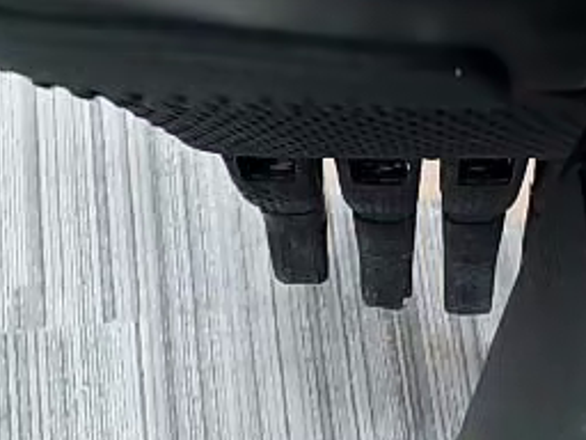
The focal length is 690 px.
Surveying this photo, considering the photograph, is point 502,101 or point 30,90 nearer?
point 502,101

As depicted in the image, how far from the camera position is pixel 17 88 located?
0.743 metres

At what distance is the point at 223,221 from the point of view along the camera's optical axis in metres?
0.700

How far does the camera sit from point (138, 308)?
2.203ft

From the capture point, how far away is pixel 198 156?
0.721 m

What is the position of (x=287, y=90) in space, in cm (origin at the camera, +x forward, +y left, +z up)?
(6.8, 0.0, 1.2)

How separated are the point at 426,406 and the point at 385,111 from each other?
0.604 m

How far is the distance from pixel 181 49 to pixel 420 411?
2.024 ft

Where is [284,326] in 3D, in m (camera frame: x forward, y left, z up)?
(0.665, 0.006, -0.100)

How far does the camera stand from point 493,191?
121mm

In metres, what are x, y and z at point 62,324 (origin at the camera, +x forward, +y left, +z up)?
(0.667, 0.194, -0.093)

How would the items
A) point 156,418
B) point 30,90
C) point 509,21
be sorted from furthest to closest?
point 30,90, point 156,418, point 509,21

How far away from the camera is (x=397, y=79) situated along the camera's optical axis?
0.207ft

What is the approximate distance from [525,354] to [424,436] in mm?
607

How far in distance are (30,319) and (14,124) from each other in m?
0.186

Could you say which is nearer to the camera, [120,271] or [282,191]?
[282,191]

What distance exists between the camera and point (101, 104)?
739 mm

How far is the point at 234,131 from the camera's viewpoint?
9.1 cm

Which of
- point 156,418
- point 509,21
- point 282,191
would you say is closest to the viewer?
point 509,21

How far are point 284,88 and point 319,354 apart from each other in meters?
0.604

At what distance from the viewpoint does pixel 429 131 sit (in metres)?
0.082

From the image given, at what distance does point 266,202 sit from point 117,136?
1.984 ft

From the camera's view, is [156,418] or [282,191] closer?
[282,191]
